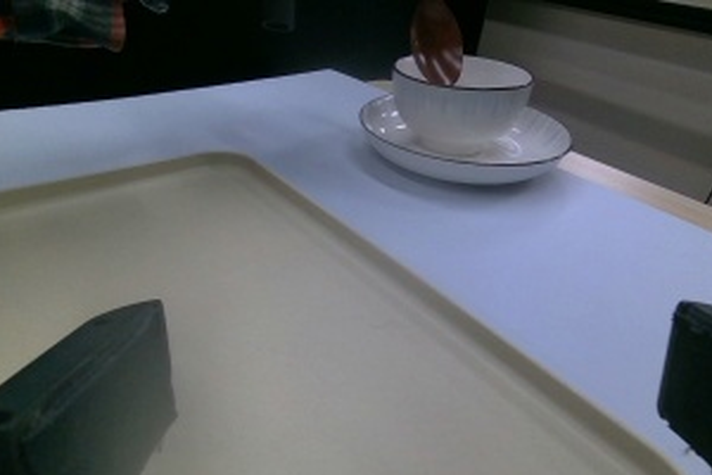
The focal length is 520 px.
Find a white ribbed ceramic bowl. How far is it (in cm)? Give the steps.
Position in the image: (459, 112)
Edges: (397, 106), (525, 106)
Apparent size = 525 − 397 = 128 px
True size ≈ 10.0 cm
Depth = focal length × true size ÷ apparent size = 520 × 10.0 ÷ 128 = 40.6 cm
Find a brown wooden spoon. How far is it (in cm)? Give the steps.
Position in the image: (437, 48)
Edges: (411, 42), (461, 42)
Apparent size = 461 − 411 = 50 px
True size ≈ 3.9 cm
Depth = focal length × true size ÷ apparent size = 520 × 3.9 ÷ 50 = 40.6 cm
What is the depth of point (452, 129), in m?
0.400
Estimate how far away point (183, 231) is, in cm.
32.0
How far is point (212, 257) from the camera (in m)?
0.299
